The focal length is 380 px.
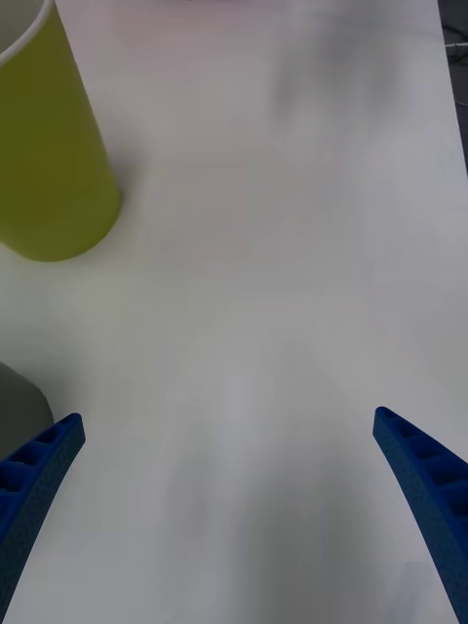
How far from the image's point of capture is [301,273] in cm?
43.4

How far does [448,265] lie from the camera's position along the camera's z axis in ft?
1.407

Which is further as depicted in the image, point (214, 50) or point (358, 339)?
point (214, 50)

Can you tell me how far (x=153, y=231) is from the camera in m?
0.470

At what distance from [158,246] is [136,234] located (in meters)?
0.034

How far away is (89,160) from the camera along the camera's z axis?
1.255 feet

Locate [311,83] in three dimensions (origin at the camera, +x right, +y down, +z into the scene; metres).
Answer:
(0.115, -0.337, 0.556)

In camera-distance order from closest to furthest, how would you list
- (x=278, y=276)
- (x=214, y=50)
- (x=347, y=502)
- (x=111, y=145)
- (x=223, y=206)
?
(x=347, y=502)
(x=278, y=276)
(x=223, y=206)
(x=111, y=145)
(x=214, y=50)

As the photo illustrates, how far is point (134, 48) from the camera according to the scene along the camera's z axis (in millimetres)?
615

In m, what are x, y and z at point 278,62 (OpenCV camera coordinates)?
(0.070, -0.382, 0.578)

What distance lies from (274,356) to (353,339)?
85 mm

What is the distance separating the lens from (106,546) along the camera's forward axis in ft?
1.103

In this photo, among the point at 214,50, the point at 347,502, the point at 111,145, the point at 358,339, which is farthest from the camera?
the point at 214,50

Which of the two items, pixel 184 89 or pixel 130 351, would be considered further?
pixel 184 89

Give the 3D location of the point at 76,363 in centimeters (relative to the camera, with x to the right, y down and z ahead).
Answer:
(-16.6, 5.2, 40.7)

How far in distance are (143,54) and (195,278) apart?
42.3 centimetres

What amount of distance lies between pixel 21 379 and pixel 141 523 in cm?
17.4

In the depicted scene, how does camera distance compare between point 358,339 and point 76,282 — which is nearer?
point 358,339

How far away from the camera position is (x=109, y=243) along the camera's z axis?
0.466 meters

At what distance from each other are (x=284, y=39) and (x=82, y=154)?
427 millimetres

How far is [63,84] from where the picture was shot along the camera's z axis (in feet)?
1.023

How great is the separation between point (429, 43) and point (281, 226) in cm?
40.3

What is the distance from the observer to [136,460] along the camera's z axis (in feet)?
1.194
